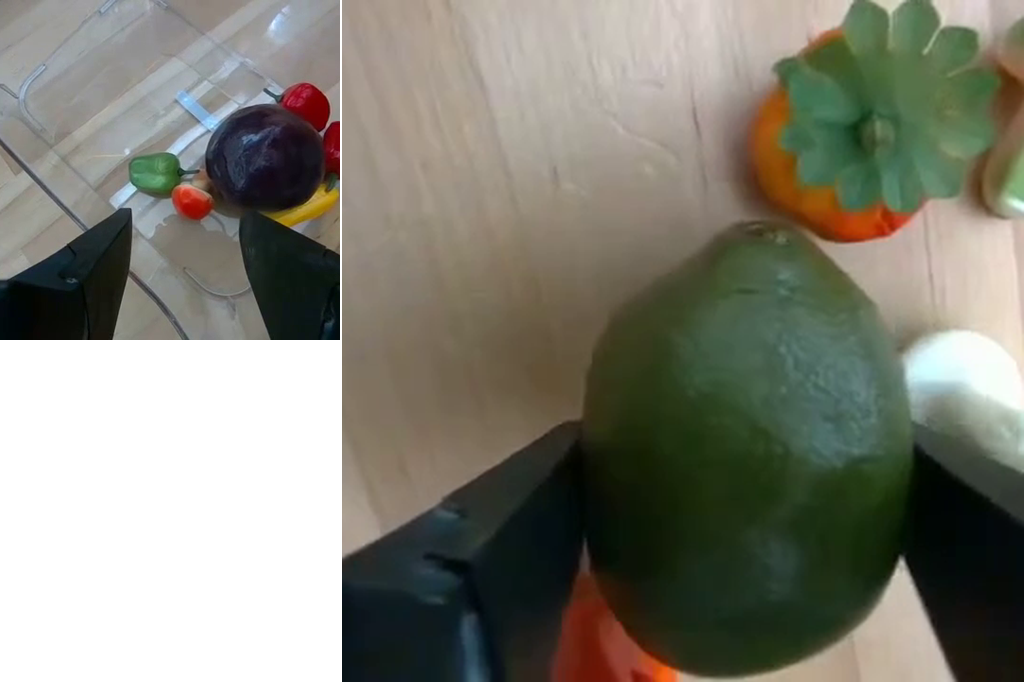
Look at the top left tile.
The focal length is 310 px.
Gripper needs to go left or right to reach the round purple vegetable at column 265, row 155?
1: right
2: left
1
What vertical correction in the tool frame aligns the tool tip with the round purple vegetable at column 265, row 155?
up 0.8 cm
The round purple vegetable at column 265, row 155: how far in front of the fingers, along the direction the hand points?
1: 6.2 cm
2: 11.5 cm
1
